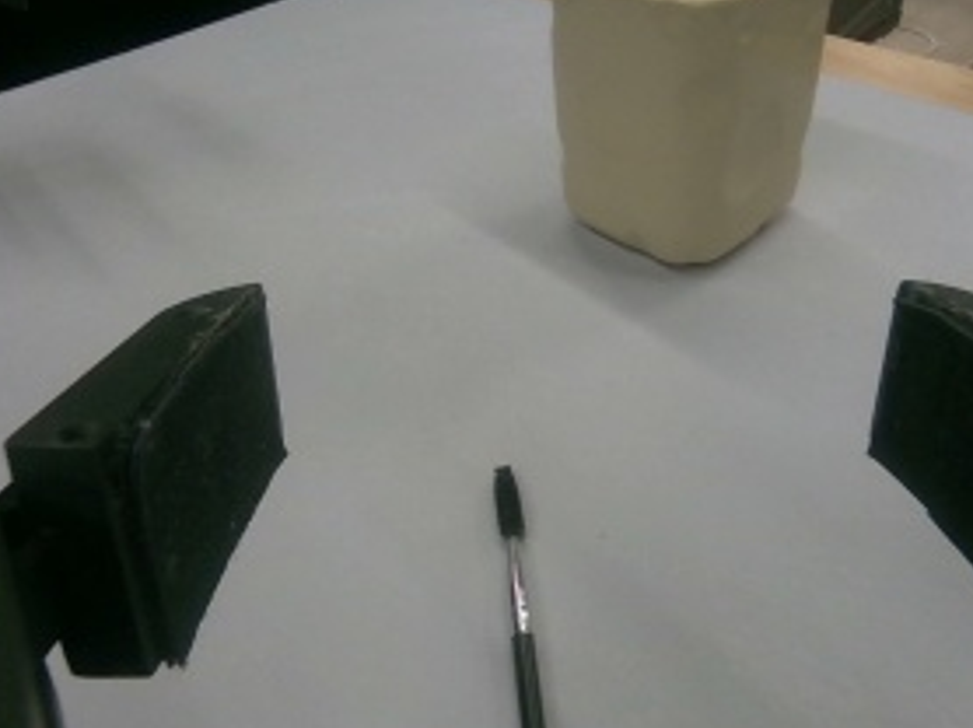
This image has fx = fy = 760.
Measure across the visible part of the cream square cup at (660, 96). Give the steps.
Physical size ≈ 9.5 cm
Edge pixels: (558, 96), (813, 96)
Size in pixels = 813 - 558 = 255 px
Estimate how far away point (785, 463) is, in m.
0.23
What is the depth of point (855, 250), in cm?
30.6
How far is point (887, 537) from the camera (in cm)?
20.8
